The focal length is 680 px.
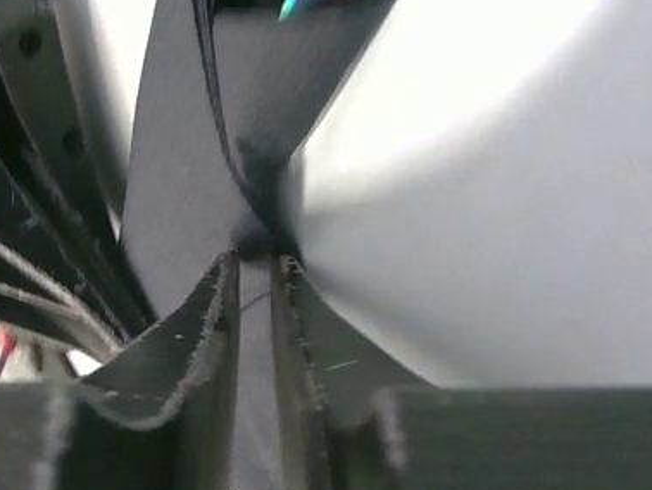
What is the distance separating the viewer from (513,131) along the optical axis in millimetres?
96

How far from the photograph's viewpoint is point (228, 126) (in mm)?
144

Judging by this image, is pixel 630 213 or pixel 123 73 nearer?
pixel 630 213

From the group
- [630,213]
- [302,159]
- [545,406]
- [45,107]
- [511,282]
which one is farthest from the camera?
[45,107]

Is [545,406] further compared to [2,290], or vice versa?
[2,290]

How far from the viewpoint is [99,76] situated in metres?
0.207

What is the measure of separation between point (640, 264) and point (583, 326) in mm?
15

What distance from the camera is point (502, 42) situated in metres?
0.091

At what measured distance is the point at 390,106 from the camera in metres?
0.112

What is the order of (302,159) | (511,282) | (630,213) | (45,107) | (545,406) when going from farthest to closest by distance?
1. (45,107)
2. (302,159)
3. (511,282)
4. (630,213)
5. (545,406)

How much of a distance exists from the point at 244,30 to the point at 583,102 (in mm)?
66

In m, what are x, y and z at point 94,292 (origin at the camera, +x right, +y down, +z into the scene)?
(-0.070, 0.014, 0.201)

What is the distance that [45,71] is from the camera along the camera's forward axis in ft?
0.615

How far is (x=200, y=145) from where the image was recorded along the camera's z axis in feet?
0.505

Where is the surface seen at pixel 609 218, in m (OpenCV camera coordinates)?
(0.036, -0.004, 0.090)

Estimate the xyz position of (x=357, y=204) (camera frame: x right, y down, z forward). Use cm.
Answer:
(0.6, -0.8, 13.1)

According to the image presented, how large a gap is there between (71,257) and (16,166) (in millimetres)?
32

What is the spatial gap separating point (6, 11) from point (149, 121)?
57 mm

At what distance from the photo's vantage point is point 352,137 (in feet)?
0.404

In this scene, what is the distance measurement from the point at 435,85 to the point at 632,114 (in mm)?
30

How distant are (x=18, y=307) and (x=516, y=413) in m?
0.198

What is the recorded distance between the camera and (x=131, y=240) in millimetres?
201

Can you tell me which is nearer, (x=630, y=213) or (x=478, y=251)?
(x=630, y=213)
